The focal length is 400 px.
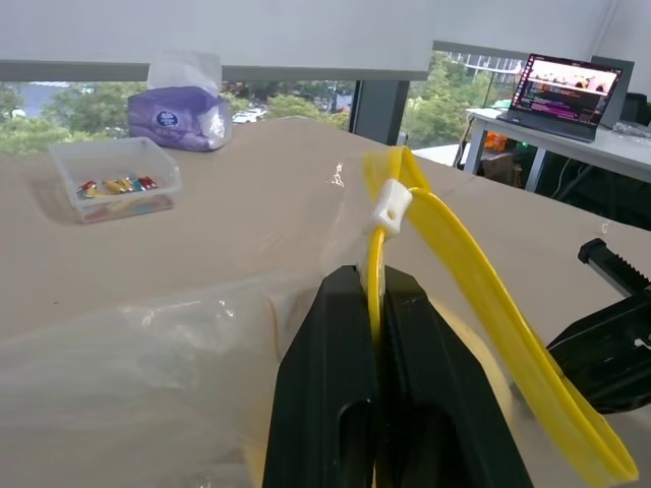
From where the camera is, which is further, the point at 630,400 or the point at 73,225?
the point at 73,225

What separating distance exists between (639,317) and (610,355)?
20 mm

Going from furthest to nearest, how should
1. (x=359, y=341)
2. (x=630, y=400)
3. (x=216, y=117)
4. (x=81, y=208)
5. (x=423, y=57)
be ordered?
(x=423, y=57) → (x=216, y=117) → (x=81, y=208) → (x=630, y=400) → (x=359, y=341)

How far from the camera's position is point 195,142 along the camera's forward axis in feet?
1.69

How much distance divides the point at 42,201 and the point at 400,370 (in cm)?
41.5

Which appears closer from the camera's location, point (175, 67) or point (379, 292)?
point (379, 292)

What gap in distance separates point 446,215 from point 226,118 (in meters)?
0.50

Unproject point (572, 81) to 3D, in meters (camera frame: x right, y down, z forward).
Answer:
(0.610, -0.408, 0.970)

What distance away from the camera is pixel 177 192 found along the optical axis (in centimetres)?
40.2

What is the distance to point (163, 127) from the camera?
50.4 centimetres

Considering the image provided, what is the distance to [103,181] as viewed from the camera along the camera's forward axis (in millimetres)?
373

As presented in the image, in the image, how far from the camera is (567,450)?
0.10 m

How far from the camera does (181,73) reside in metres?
0.52

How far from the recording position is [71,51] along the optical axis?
0.57 meters

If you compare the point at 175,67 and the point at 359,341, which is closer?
the point at 359,341

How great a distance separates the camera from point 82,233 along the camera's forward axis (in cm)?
33.0

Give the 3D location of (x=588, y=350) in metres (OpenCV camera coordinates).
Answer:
(0.120, 0.047, 0.179)

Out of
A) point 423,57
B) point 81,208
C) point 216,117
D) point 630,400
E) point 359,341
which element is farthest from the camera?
point 423,57

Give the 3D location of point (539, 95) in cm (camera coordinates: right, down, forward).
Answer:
(54.5, -38.6, 99.9)

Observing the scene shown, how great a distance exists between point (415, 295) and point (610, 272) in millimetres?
172

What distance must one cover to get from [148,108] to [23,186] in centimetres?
17.4

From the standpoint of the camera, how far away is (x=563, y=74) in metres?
0.97

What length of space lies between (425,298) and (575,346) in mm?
149
